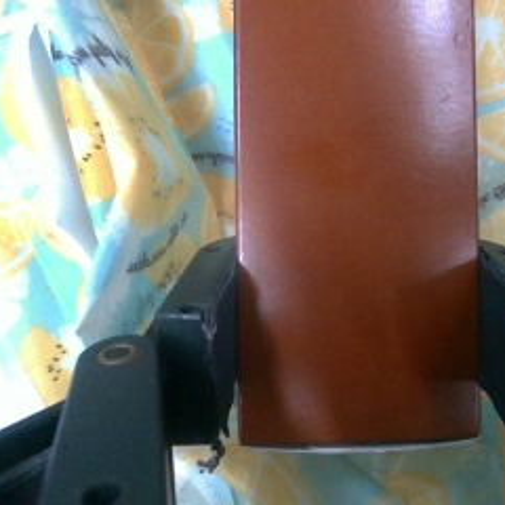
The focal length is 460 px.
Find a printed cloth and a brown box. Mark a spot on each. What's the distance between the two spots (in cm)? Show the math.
Printed cloth: pixel (76, 158), depth ~ 16.4 cm
Brown box: pixel (358, 211), depth ~ 8.4 cm
Gap across the image ~ 9.6 cm
Depth gap = 16.4 - 8.4 = 8.0 cm
Straight-line distance = sqrt(gap across the image**2 + depth gap**2) = sqrt(9.6**2 + 8.0**2) = 12.5 cm
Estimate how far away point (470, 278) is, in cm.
8.4
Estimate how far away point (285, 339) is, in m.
0.082
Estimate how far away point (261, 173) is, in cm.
8.5
